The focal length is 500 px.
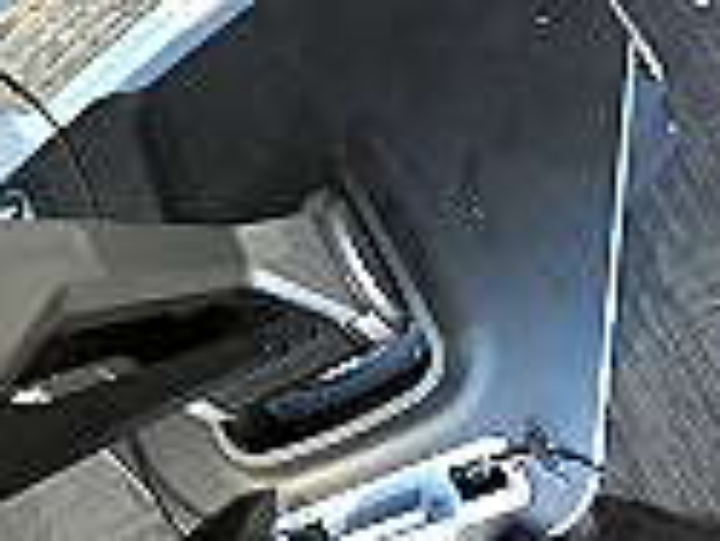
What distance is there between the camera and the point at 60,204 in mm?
548

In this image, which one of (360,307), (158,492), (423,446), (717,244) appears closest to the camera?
(360,307)

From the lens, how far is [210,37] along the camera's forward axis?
21.70 inches

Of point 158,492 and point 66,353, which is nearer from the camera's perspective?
point 66,353

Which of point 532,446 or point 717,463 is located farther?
point 717,463

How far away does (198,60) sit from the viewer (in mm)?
551

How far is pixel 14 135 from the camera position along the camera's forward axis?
0.769 meters

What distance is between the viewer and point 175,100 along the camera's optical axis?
556mm

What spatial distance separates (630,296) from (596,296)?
309 mm

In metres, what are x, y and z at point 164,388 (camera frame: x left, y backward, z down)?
(0.072, -0.184, 0.044)

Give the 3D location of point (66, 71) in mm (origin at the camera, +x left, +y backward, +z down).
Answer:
(430, -733, -291)

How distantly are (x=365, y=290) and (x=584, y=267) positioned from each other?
0.162 metres

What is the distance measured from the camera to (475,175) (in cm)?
39.6

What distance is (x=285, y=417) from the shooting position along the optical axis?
474mm

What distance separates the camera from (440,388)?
1.304ft

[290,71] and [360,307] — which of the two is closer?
[360,307]

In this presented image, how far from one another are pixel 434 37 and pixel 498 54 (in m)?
0.055

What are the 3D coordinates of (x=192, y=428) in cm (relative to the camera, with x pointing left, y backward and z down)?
(15.8, -47.3, 15.0)

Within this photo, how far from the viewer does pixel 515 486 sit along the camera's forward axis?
377 millimetres

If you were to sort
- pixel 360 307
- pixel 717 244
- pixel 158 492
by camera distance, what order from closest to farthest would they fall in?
pixel 360 307 → pixel 158 492 → pixel 717 244

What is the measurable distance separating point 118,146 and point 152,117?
0.053 m

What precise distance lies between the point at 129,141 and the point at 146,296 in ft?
1.292

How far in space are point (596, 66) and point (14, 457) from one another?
1.340ft
